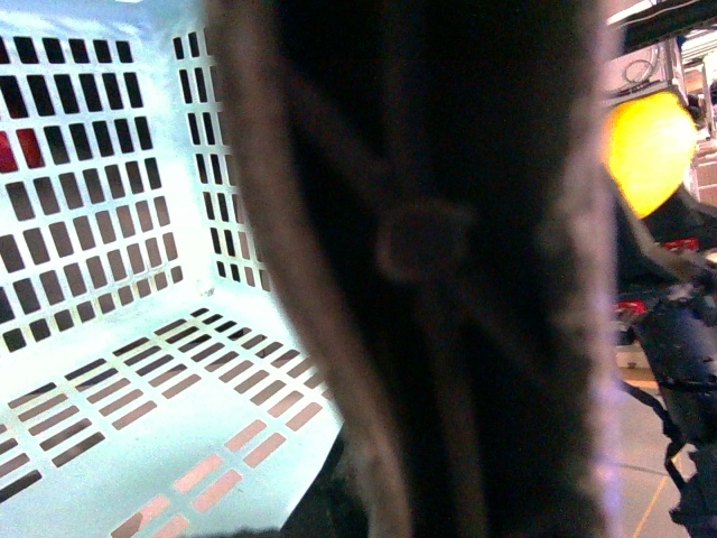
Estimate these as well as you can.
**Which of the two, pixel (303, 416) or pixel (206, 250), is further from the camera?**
pixel (206, 250)

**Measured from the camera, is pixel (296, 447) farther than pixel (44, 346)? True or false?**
false

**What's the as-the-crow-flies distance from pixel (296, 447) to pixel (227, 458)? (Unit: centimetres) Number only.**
4

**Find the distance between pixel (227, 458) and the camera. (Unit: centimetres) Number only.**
23

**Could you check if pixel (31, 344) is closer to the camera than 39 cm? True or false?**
true

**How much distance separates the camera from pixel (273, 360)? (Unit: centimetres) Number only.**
29

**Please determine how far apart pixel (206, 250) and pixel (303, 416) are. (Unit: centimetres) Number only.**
16

